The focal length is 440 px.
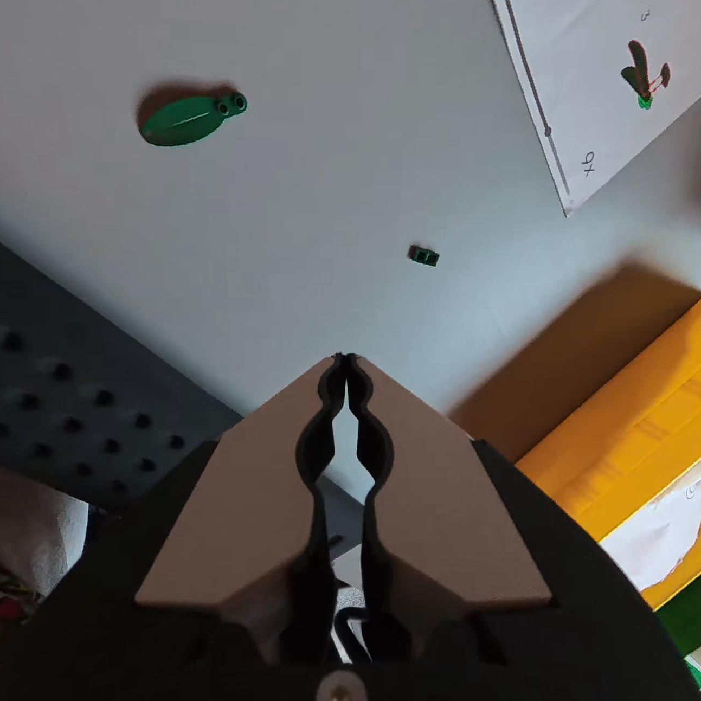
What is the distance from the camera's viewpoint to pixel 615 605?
0.060 metres

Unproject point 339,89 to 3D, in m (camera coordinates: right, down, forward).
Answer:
(-0.005, -0.123, 0.226)

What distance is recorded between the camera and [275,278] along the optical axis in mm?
250

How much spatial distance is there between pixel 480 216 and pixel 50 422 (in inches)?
10.51

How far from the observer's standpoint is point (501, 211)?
11.30 inches

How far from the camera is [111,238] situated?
0.213m

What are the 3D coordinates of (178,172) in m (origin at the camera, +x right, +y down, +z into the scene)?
(-0.080, -0.081, 0.213)

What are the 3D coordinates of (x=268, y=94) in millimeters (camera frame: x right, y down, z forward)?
(-38, -116, 215)

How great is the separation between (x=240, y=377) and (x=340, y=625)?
0.268 m

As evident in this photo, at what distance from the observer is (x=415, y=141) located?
0.818 ft

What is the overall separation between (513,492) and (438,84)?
23.0 cm

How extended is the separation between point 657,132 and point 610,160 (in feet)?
0.125

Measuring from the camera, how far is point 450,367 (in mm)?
325

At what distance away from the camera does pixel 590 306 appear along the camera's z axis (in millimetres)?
351

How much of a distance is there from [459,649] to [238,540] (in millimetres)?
38

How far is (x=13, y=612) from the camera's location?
9.22 inches

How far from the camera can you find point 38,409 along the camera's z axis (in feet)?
0.683
